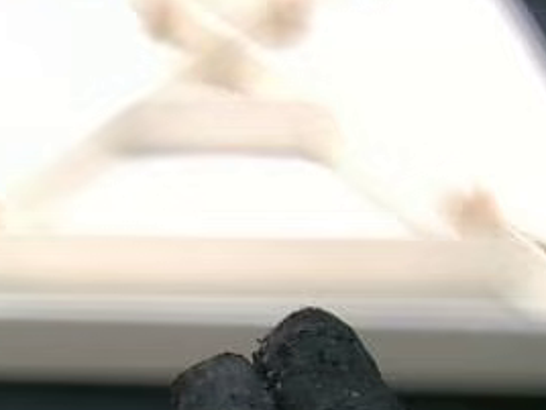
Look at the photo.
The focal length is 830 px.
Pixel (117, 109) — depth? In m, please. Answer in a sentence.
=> From where the picture was taken, pixel (117, 109) is about 0.382 metres away.
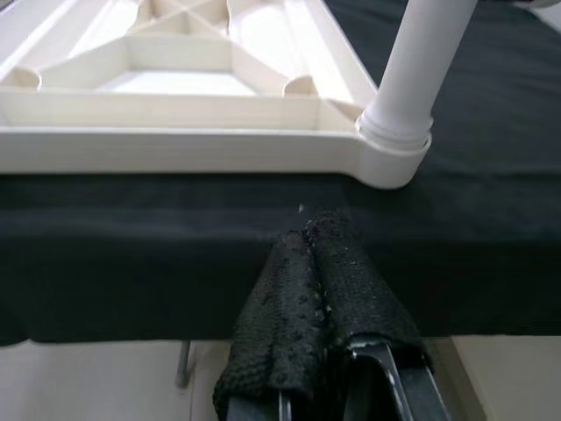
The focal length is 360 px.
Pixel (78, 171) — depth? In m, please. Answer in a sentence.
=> From where the picture was taken, pixel (78, 171) is about 0.202 metres away.
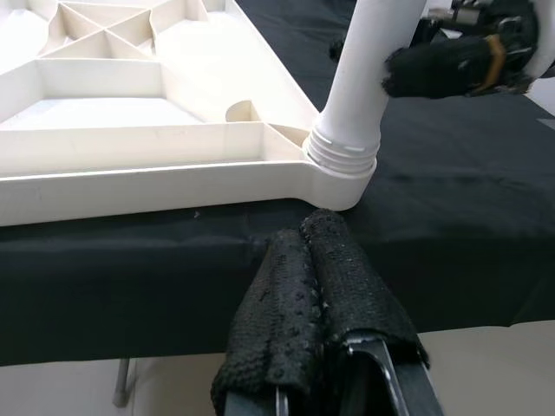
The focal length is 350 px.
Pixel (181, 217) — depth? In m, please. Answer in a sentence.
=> From where the picture was taken, pixel (181, 217) is about 0.204 metres away.
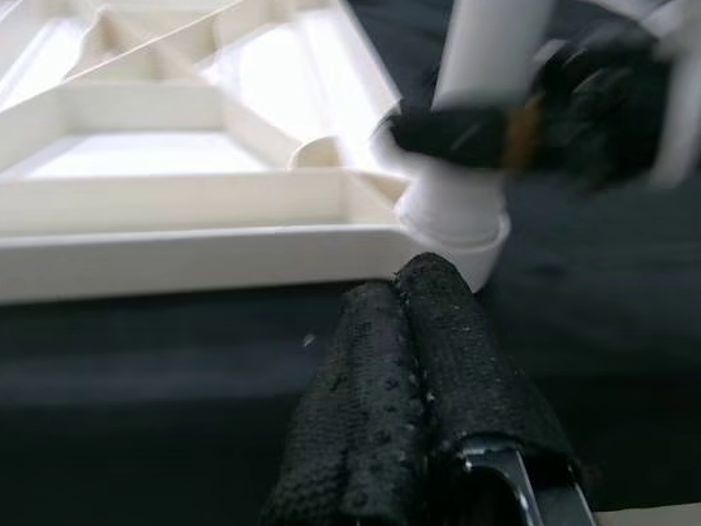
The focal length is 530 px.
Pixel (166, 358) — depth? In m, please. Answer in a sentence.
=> From where the picture was taken, pixel (166, 358) is about 0.204 metres away.
